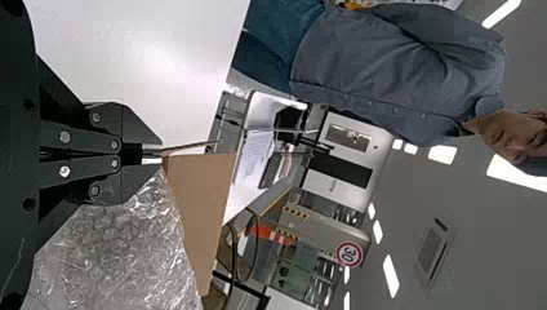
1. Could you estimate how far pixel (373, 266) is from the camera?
6429 mm.
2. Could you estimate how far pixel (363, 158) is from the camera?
9454 mm.
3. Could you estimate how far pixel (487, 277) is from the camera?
2627 mm.
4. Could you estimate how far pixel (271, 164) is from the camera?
1646 mm.
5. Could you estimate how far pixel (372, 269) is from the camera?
6453 mm.
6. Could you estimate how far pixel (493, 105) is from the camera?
852 mm.
